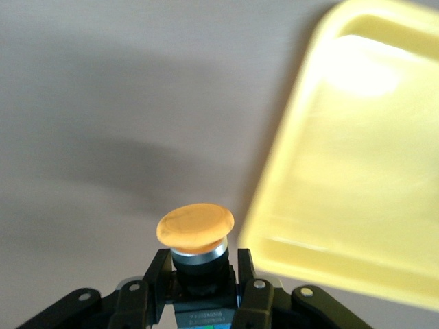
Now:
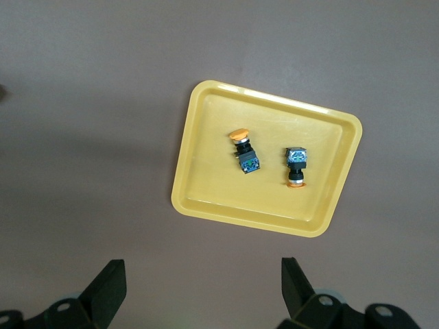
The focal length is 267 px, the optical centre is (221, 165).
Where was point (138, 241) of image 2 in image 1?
hidden
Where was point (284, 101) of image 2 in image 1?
out of view
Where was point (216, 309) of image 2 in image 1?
out of view
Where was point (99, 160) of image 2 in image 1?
[107, 159]
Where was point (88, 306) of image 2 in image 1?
on the gripper
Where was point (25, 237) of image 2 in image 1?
out of view
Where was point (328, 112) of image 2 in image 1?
out of view
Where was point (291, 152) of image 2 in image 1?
out of view
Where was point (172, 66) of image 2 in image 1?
out of view
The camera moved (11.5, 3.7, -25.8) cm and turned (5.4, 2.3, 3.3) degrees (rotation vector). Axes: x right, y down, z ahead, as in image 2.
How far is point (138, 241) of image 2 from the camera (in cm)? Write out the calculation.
Match in image 1: hidden, so can't triangulate
Depth by eye ~ 57.4 cm
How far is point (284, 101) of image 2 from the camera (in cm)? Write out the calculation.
Match in image 1: out of view, so can't triangulate
Depth by eye ~ 48.5 cm
